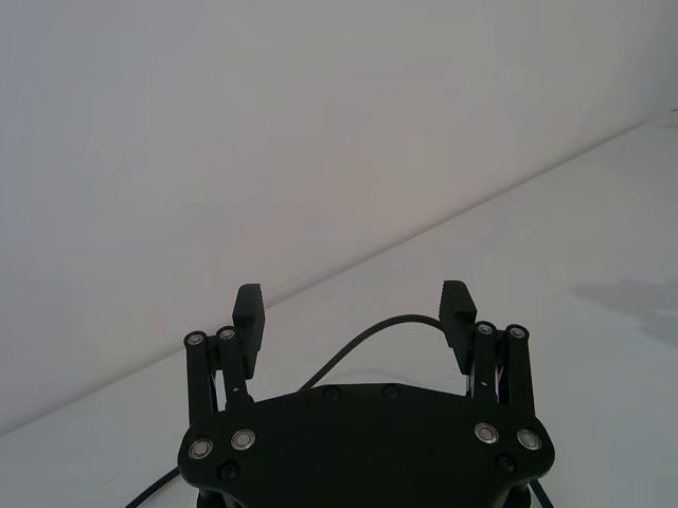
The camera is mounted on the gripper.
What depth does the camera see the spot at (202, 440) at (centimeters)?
approx. 10.5 centimeters
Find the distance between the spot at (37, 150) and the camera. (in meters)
approx. 0.293 meters
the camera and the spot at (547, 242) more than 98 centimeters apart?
no
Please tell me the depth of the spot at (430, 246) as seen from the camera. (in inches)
approx. 20.7 inches
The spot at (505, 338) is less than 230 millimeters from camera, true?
yes
